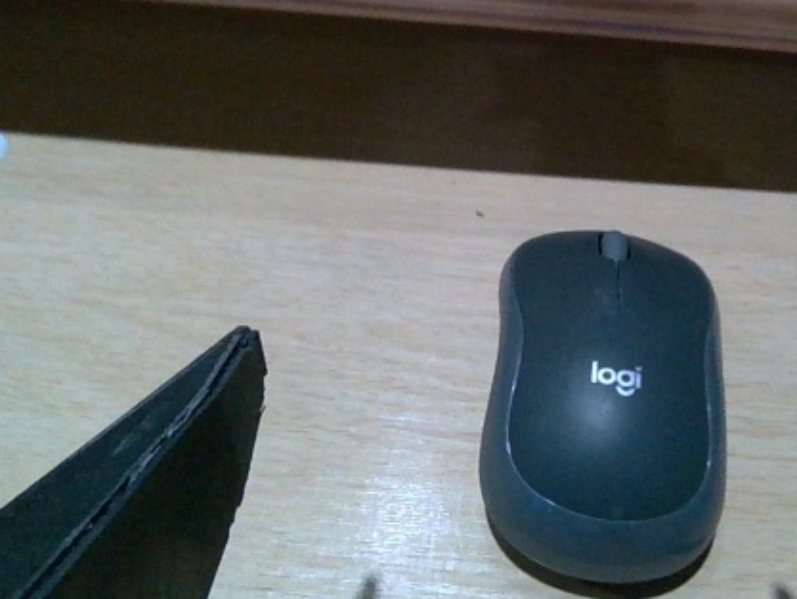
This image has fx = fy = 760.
### Is a left pan the correct fix for the mouse being off-centre?
No.

### If the mouse gets towed away from the middle of the image, which side goes last, right or left?
Left.

